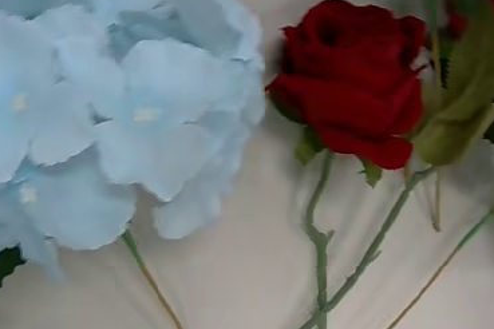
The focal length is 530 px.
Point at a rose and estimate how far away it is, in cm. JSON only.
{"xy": [352, 78], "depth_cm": 24.4}
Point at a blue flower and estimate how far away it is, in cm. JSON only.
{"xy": [93, 91], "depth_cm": 16.6}
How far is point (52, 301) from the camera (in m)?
0.281
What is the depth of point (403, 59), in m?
0.258
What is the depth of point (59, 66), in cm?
15.8
